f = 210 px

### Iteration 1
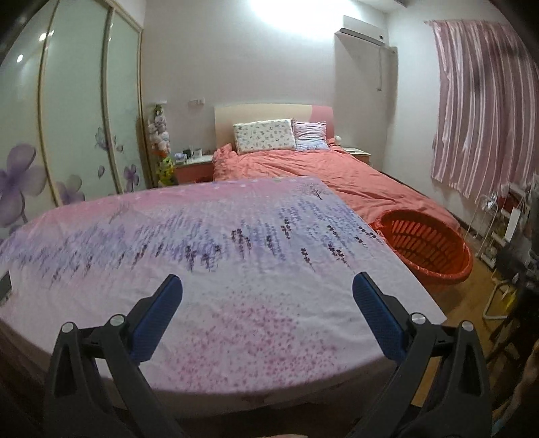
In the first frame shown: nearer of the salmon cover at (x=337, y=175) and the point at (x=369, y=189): the point at (x=369, y=189)
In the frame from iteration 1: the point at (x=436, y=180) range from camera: 6 ft

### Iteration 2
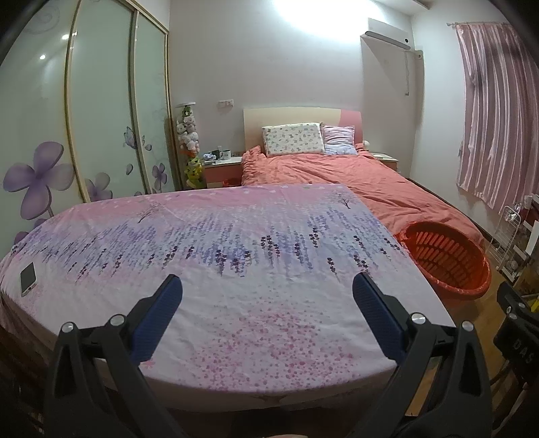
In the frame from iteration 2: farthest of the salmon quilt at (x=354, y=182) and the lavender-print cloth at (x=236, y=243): the salmon quilt
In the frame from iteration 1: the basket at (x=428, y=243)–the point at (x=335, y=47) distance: 9 ft
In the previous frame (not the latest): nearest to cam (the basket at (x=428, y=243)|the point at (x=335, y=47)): the basket at (x=428, y=243)
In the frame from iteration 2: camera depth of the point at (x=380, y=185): 5 ft
